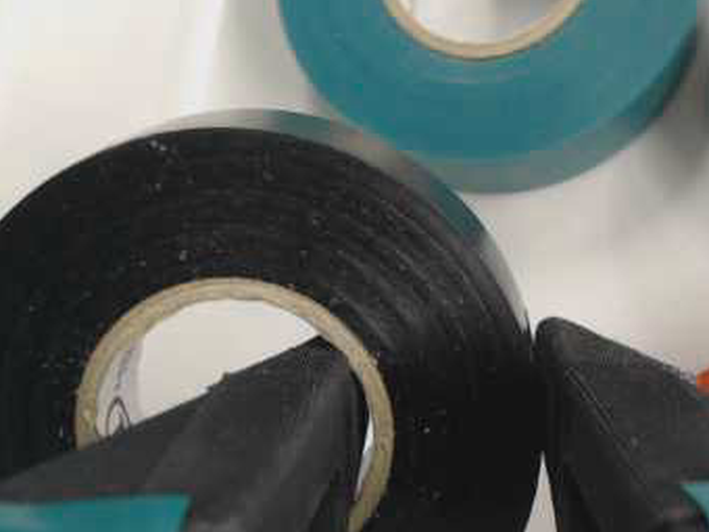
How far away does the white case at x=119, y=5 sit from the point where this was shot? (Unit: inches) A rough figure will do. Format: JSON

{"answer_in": 9}

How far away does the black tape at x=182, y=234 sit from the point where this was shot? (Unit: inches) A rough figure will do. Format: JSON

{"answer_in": 6}

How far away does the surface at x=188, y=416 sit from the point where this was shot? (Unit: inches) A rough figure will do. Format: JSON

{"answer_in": 5}

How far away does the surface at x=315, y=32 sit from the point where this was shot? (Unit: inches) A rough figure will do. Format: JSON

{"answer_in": 8}

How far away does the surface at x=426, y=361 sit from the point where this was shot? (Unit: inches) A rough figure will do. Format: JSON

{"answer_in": 6}

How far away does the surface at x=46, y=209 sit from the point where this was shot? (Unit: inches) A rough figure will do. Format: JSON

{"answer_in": 6}

